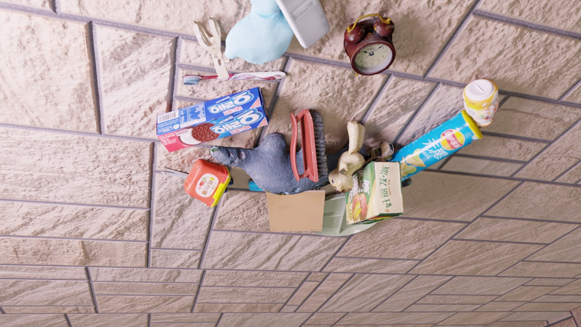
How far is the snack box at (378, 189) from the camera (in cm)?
95.7
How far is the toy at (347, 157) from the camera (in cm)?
88.9
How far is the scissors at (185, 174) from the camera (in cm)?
99.1
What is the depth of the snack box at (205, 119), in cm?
79.1
